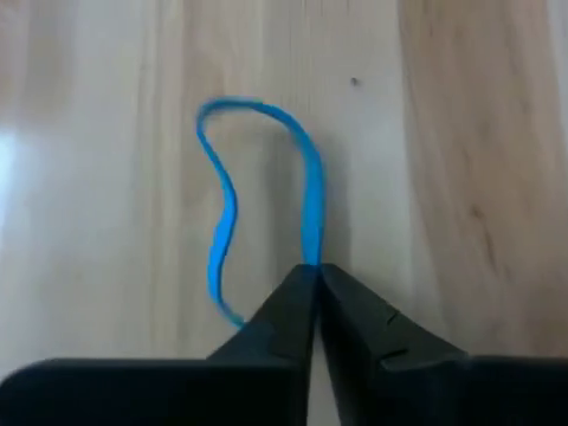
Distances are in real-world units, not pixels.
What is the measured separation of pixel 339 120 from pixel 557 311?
80 mm

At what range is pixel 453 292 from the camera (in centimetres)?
10.4

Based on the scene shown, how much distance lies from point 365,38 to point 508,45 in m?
0.04

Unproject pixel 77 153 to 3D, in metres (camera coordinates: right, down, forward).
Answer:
(-0.071, -0.021, 0.131)

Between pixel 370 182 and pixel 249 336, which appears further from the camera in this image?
pixel 370 182

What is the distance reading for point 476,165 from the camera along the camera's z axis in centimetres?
11.0

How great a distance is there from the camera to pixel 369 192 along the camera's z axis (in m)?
0.11

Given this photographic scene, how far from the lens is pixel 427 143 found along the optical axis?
4.44 inches

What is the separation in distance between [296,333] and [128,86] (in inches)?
4.27

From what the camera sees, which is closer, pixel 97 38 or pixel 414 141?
pixel 414 141

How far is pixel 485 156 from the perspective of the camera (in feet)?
0.36

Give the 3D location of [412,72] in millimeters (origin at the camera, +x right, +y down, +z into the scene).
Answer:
(39, -43, 117)

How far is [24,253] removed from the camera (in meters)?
0.13

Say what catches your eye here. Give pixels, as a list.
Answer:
- blue rubber band (314, 211)

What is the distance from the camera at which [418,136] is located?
114 mm

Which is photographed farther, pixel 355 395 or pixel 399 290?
pixel 399 290

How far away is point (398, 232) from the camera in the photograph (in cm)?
11.0

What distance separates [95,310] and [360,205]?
89 mm
